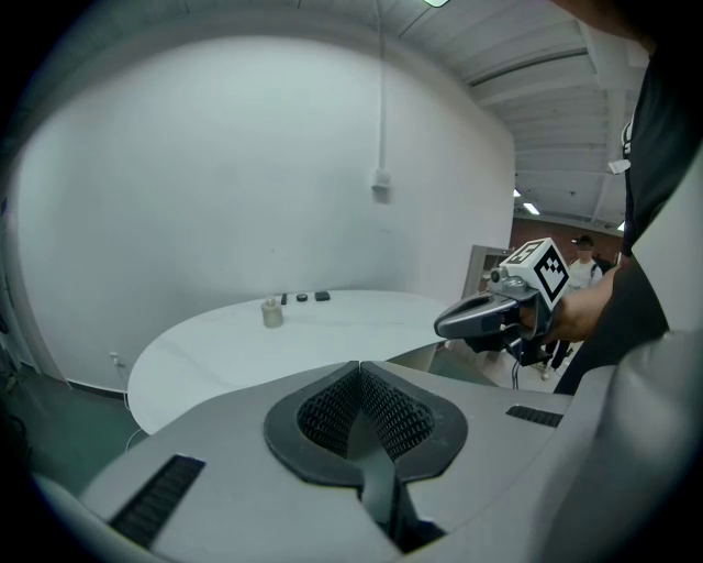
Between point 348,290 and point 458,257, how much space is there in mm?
986

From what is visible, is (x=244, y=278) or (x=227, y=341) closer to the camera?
(x=227, y=341)

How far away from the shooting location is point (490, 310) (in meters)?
0.16

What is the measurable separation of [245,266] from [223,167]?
44.6 cm

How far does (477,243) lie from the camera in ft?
4.25

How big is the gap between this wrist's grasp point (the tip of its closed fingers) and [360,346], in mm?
382

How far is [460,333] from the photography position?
0.18m

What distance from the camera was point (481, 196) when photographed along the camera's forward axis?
45.43 inches

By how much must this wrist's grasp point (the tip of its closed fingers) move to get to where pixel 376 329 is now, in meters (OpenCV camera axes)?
(0.071, 0.113, 0.447)

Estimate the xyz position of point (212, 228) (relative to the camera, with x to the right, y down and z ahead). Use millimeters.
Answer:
(-602, -227, 568)

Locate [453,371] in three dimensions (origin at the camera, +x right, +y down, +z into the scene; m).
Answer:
(0.937, 0.847, 1.312)

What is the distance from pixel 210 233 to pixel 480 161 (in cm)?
196.8

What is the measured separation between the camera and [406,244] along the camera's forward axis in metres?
0.98

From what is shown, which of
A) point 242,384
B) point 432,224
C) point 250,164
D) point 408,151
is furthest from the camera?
point 432,224

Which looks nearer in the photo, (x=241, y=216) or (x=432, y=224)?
(x=241, y=216)

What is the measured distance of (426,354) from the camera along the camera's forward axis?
2.252 feet

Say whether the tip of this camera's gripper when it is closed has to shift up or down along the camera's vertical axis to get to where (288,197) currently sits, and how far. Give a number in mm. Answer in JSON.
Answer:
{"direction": "up", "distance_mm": 424}

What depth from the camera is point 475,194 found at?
1.11 metres

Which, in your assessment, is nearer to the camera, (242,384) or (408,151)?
(242,384)

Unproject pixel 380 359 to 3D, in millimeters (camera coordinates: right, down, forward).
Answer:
(74, 211, 421)

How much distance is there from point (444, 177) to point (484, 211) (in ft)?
2.16

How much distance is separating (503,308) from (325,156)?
2.784 ft

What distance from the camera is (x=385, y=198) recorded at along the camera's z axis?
0.84 meters

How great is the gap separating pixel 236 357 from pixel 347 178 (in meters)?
0.84

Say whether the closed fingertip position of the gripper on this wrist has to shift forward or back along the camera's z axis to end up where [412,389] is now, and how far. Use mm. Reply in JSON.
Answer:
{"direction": "back", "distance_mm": 39}

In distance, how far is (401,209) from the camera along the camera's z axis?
894 mm

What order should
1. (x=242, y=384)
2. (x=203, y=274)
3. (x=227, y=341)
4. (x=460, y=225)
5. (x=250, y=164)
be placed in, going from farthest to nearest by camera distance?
1. (x=460, y=225)
2. (x=203, y=274)
3. (x=250, y=164)
4. (x=227, y=341)
5. (x=242, y=384)
